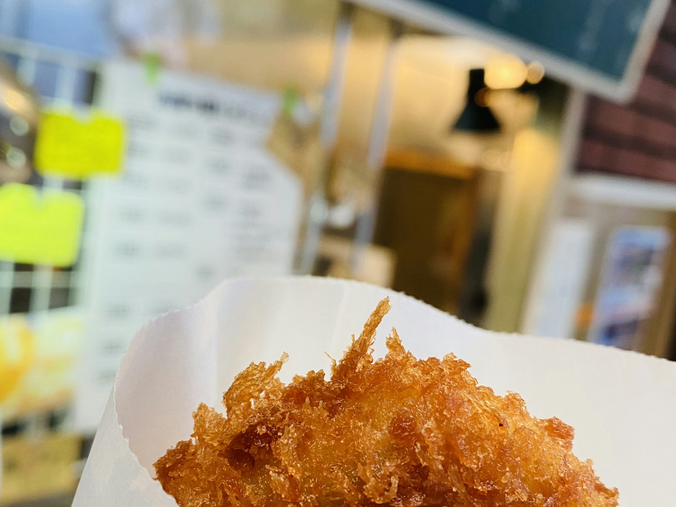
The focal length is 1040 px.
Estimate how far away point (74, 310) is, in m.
1.351
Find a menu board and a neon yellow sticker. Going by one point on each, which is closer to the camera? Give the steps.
Menu board: pixel (179, 210), depth ≈ 141.6 cm
Neon yellow sticker: pixel (34, 224), depth ≈ 128.1 cm
Comparison: 128.1 < 141.6
Closer to the camera: neon yellow sticker
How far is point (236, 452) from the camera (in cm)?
75.8
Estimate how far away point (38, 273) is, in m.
1.305
